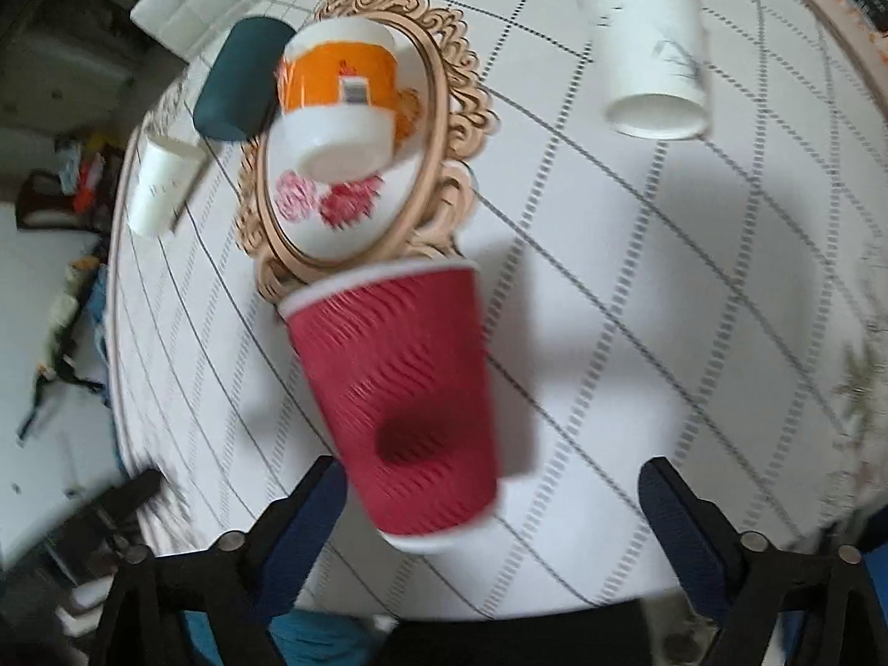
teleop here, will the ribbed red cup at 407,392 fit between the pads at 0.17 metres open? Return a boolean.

true

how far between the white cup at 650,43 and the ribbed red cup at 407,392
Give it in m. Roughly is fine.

0.20 metres

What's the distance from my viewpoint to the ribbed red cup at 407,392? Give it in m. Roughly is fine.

0.14 metres

